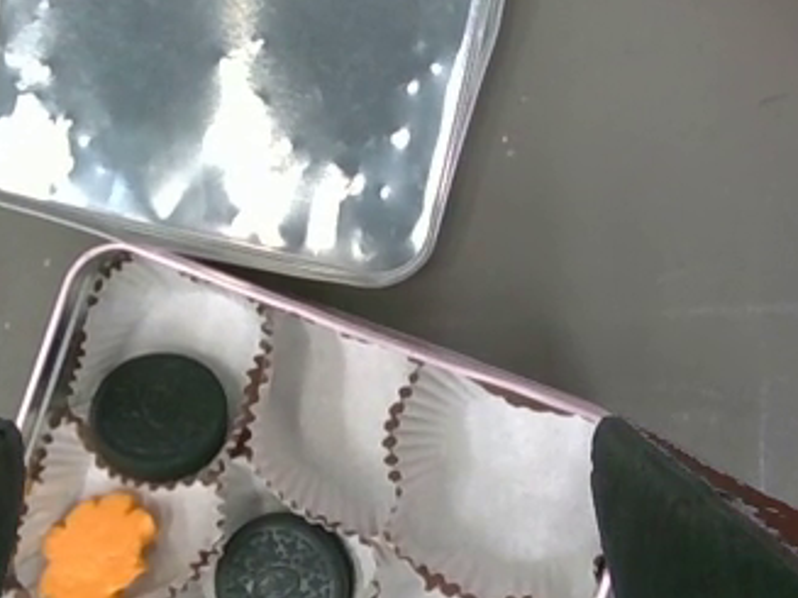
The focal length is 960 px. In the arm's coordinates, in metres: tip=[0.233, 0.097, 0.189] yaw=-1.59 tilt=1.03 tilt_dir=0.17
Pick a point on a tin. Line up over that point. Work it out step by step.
Tin: pixel (491, 496)
Where the gripper would land: (451, 434)
Offset right in the picture: about 0.010 m
Offset up in the picture: about -0.019 m
Picture right, in the arm's axes = (cos(yaw), sin(yaw)) = (cos(-1.59), sin(-1.59)) = (-0.019, -1.000)
Picture up, in the arm's axes = (-sin(yaw), cos(yaw)) = (1.000, -0.019)
Move = offset right * picture right + offset up * picture up = 0.010 * (-0.019, -1.000) + (-0.019) * (1.000, -0.019) = (-0.019, -0.010) m
New position = tip + move = (0.233, 0.097) + (-0.019, -0.010) = (0.214, 0.087) m
Distance to move = sqrt((-0.019)^2 + (-0.010)^2) = 0.021 m
Lined up already (within 0.02 m)? 0.021 >= 0.02, so no
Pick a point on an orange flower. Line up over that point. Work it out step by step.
Orange flower: pixel (98, 550)
Where the gripper would land: (451, 434)
Offset right in the picture: about -0.119 m
Offset up in the picture: about -0.039 m
Picture right, in the arm's axes = (cos(yaw), sin(yaw)) = (cos(-1.59), sin(-1.59)) = (-0.019, -1.000)
Picture up, in the arm's axes = (-sin(yaw), cos(yaw)) = (1.000, -0.019)
Move = offset right * picture right + offset up * picture up = -0.119 * (-0.019, -1.000) + (-0.039) * (1.000, -0.019) = (-0.037, 0.120) m
New position = tip + move = (0.233, 0.097) + (-0.037, 0.120) = (0.196, 0.217) m
Distance to move = sqrt((-0.037)^2 + 0.120^2) = 0.126 m
Lined up already (within 0.02 m)? 0.126 >= 0.02, so no
